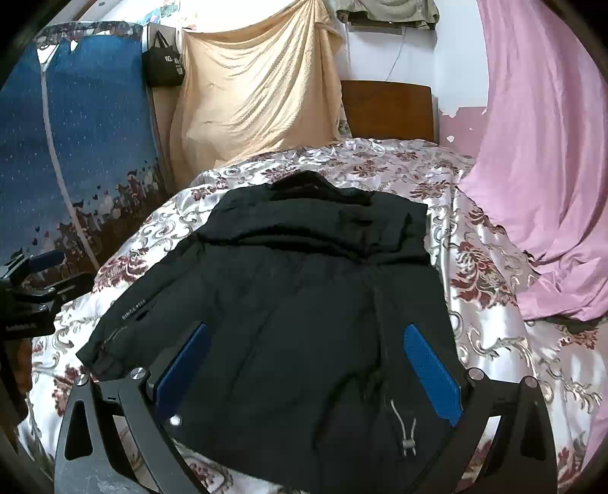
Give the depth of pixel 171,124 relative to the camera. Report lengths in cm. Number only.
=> 121.7
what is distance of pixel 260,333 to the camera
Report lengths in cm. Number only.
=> 27.4
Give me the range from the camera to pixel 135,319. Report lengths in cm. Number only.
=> 27.6
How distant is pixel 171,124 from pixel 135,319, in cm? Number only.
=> 151.1
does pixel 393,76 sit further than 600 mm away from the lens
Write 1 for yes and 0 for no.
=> 1
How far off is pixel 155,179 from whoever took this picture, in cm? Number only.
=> 114.4
